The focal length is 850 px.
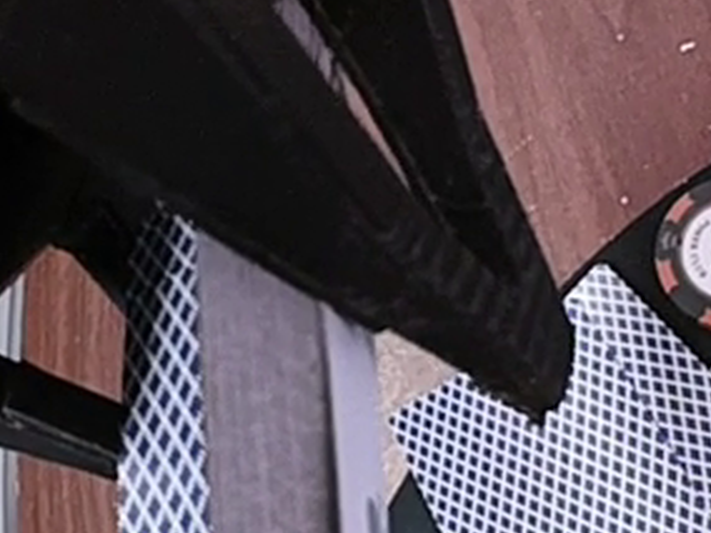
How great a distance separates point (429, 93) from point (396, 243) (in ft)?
0.096

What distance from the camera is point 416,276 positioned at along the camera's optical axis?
8.3 centimetres

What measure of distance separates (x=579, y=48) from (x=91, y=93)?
0.695 feet

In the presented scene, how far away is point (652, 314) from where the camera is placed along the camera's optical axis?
0.673 ft

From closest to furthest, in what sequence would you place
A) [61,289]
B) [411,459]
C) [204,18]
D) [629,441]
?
[204,18] → [629,441] → [411,459] → [61,289]

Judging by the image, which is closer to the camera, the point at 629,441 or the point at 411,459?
the point at 629,441

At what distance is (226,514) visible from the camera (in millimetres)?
64

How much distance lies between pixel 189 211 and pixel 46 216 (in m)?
0.065

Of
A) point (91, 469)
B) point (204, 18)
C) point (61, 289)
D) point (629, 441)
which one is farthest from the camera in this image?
point (61, 289)

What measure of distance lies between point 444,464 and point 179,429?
12.8cm

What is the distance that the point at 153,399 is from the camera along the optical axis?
116mm

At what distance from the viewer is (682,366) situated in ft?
0.646

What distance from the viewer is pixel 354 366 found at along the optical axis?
0.277 ft

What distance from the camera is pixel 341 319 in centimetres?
8.7

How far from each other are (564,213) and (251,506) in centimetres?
18.4

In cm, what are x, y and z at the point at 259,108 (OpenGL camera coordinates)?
(-0.8, 1.3, -6.8)

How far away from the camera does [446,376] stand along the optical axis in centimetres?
23.5

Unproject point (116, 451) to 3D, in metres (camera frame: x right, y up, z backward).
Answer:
(-0.035, -0.027, -0.118)

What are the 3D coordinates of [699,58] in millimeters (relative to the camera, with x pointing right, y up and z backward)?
(98, 61, -227)

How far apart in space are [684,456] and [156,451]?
13.4 centimetres

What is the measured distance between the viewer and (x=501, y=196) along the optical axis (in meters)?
0.104

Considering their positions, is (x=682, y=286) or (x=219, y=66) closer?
(x=219, y=66)

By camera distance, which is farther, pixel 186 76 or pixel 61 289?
pixel 61 289
